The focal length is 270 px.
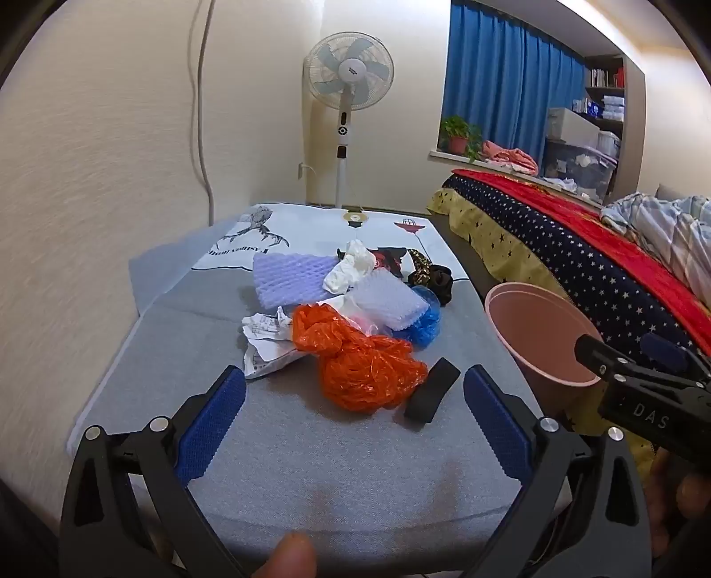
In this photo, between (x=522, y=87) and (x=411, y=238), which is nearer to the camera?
(x=411, y=238)

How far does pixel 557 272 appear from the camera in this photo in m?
0.46

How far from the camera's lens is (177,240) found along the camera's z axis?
35.7cm

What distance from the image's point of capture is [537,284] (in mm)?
519

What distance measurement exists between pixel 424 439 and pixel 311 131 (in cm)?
165.0

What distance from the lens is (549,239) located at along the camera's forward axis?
493 mm

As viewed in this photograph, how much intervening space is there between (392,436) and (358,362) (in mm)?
73

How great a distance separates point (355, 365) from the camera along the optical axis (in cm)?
20.8

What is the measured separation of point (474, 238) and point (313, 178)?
3.597ft

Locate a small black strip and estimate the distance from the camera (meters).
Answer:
(432, 395), 0.223 meters

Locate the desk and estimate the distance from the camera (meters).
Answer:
(311, 453), 0.187 meters

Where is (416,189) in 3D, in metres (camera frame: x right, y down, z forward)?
(0.393, -0.644, 1.642)

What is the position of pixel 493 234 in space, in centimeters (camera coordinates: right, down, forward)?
(41.5, -16.6, 73.7)

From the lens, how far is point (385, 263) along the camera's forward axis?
0.41 meters

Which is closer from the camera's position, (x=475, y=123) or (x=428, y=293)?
(x=428, y=293)

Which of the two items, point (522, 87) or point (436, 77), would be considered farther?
point (522, 87)

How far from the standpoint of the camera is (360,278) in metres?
0.36

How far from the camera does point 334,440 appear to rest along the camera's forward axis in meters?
0.20

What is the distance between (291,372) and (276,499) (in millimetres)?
130

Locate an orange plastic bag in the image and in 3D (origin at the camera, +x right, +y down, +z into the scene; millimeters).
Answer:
[362, 369], at (6, 61, 208)
